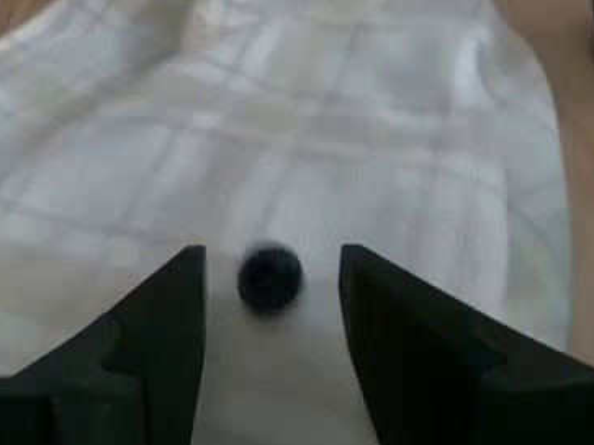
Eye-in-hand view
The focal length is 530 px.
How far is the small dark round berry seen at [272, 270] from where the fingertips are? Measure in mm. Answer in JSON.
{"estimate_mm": 8}
